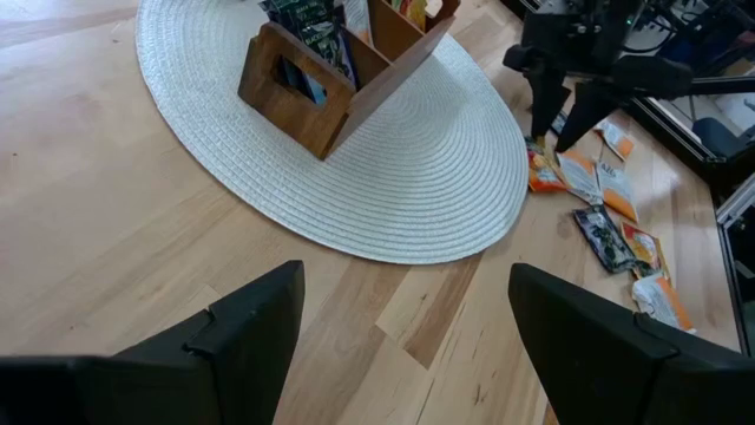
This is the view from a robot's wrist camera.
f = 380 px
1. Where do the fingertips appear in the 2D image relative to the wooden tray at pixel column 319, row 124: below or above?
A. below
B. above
A
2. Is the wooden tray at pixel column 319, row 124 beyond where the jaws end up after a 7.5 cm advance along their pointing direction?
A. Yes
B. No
A
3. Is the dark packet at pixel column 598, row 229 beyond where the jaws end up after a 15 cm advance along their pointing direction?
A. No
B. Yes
B
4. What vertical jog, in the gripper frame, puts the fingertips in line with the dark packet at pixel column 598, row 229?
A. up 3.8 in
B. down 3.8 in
B
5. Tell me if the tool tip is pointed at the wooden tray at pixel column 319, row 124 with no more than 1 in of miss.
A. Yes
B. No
B
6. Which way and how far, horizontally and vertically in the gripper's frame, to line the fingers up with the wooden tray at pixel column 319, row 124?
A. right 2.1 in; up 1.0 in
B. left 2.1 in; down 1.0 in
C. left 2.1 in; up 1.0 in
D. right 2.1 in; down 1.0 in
C
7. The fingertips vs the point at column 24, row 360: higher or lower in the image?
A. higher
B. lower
A
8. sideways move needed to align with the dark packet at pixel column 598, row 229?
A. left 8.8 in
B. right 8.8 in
B
